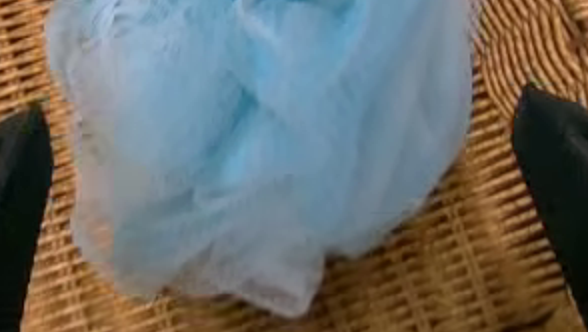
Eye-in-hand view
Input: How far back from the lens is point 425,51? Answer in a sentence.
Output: Relative to the camera, point 425,51 sits at a depth of 16.3 centimeters.
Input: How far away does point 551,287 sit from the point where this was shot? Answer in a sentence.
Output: Along the camera's viewing axis, point 551,287 is 25.7 centimeters out.
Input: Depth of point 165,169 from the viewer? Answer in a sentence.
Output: Point 165,169 lies at roughly 15.4 centimeters from the camera.
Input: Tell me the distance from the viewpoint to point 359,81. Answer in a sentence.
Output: Point 359,81 lies at roughly 15.5 centimeters from the camera.
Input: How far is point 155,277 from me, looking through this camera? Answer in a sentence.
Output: The camera sees point 155,277 at a depth of 16.8 centimeters.
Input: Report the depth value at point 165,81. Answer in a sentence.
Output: From the viewpoint of this photo, point 165,81 is 14.8 centimeters away.
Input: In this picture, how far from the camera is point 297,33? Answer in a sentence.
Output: The distance from the camera to point 297,33 is 15.0 centimeters.
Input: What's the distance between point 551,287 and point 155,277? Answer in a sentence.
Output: The Euclidean distance from point 551,287 to point 155,277 measures 16.1 centimeters.
